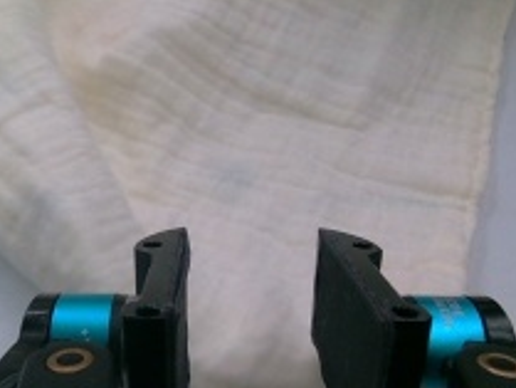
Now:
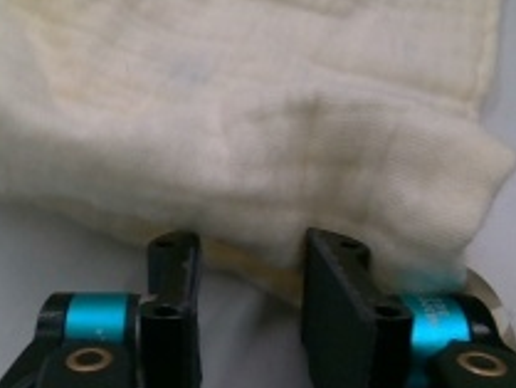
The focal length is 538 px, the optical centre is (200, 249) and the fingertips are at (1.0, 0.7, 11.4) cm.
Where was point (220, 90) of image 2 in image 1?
[261, 192]
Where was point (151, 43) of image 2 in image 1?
[206, 154]
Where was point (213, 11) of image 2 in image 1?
[255, 126]
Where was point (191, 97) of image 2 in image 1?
[237, 197]
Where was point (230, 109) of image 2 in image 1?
[269, 208]
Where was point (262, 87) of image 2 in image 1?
[295, 190]
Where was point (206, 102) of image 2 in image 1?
[249, 201]
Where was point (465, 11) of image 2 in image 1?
[463, 126]
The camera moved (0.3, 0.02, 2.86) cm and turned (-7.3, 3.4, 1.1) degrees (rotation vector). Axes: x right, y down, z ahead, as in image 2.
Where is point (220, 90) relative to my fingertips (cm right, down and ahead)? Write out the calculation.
In image 1: (261, 192)
Lens distortion: small
With the camera's turn undone = (261, 192) rotated by (7.3, -3.4, -1.1) degrees = (228, 121)
Parallax in y = 121 - 90 = 31 px
Pixels from centre = 121 - 249 = -128 px
Depth = (focal length × move down - pixels from centre × move ahead) / parallax = (538 × 0.02 - (-128) × 2.86) / 31 = (10.76 - (-366.08)) / 31 = 376.84 / 31 = 12.2 cm
Right of the camera = (x - centre x) × depth / focal length = (220 - 200) × 12.2 / 538 = 0.5 cm
Down from the camera = (y - centre y) × depth / focal length = (90 - 249) × 12.2 / 538 = -3.6 cm
Offset = (right, down, depth) - fingertips = (0.5, -3.6, 12.2) - (1.0, 0.7, 11.4) = (-0.5, -4.3, 0.8) cm
Between the fingers? no
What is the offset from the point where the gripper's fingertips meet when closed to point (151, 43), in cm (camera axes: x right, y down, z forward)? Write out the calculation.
In image 1: (206, 154)
Lens distortion: small
With the camera's turn undone = (206, 154) rotated by (7.3, -3.4, -1.1) degrees = (171, 81)
Parallax in y = 81 - 43 = 38 px
Pixels from centre = 81 - 249 = -168 px
Depth = (focal length × move down - pixels from centre × move ahead) / parallax = (538 × 0.02 - (-168) × 2.86) / 38 = (10.76 - (-480.48)) / 38 = 491.24 / 38 = 12.9 cm
Right of the camera = (x - centre x) × depth / focal length = (151 - 200) × 12.9 / 538 = -1.2 cm
Down from the camera = (y - centre y) × depth / focal length = (43 - 249) × 12.9 / 538 = -4.9 cm
Offset = (right, down, depth) - fingertips = (-1.2, -4.9, 12.9) - (1.0, 0.7, 11.4) = (-2.2, -5.6, 1.5) cm
Between the fingers? no
